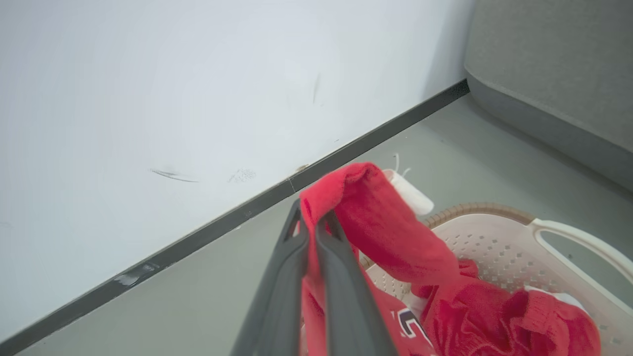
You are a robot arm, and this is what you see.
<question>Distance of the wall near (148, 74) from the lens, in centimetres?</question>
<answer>26.8cm.</answer>
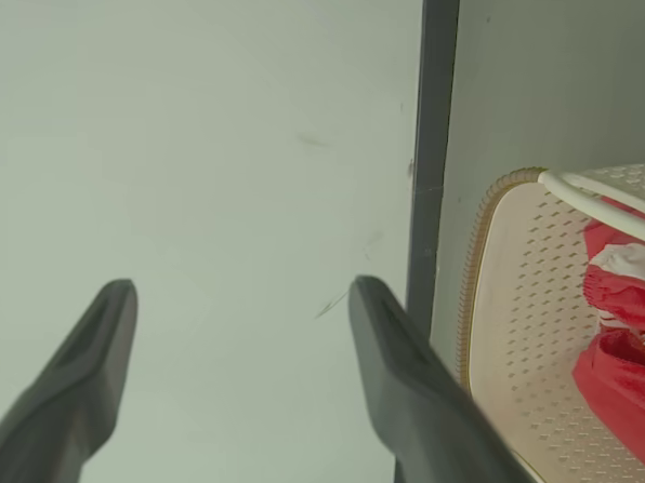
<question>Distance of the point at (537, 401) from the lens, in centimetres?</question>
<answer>55.7cm.</answer>
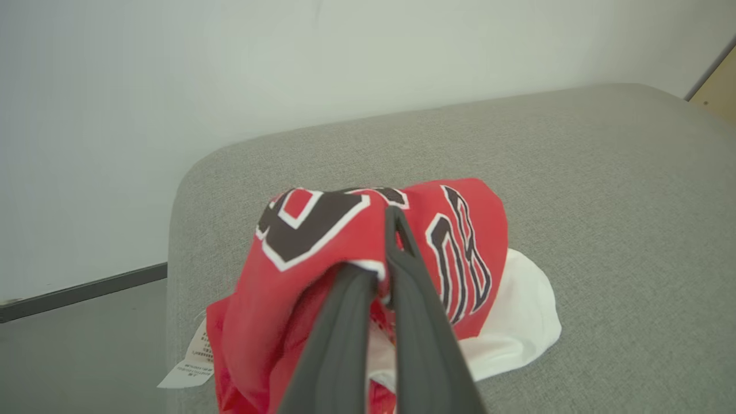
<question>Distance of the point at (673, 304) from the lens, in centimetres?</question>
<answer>25.9cm.</answer>
